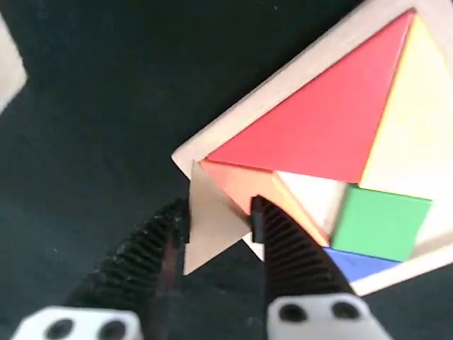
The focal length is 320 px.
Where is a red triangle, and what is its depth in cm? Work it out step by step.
Location: (318, 124)
Opposite edges: (307, 83), (365, 163)
Size in pixels = √((365 − 307)² + (163 − 83)²) = 99 px
Actual size ≈ 4.5 cm
Depth = focal length × actual size ÷ size in pixels = 320 × 4.5 ÷ 99 = 14.5 cm
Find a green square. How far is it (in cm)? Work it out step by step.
Location: (382, 223)
Opposite edges: (340, 216), (417, 231)
Size in pixels = √((417 − 340)² + (231 − 216)²) = 78 px
Actual size ≈ 3.6 cm
Depth = focal length × actual size ÷ size in pixels = 320 × 3.6 ÷ 78 = 14.8 cm
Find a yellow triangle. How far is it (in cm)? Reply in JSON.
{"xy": [418, 135], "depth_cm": 13.5}
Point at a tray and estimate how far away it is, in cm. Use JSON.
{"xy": [283, 74], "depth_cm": 13.2}
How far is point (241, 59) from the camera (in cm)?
13.8
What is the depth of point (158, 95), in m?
0.150
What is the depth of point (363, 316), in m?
0.075
